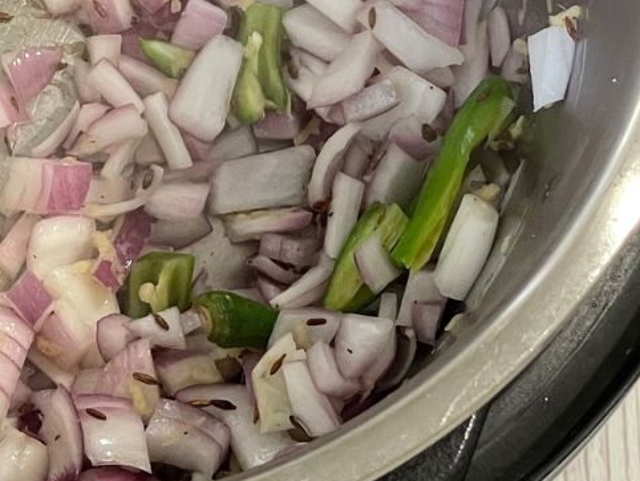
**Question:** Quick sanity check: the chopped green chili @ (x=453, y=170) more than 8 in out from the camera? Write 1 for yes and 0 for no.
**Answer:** 1

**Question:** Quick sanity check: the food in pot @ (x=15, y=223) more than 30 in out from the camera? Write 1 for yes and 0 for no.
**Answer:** 0

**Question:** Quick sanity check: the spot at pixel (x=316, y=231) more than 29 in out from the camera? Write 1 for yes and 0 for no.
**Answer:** 0

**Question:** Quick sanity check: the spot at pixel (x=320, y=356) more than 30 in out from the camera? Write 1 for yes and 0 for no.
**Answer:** 0

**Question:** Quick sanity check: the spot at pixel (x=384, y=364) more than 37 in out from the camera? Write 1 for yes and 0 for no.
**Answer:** 0

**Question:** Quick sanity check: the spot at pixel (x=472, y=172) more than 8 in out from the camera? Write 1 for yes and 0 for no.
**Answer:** 1

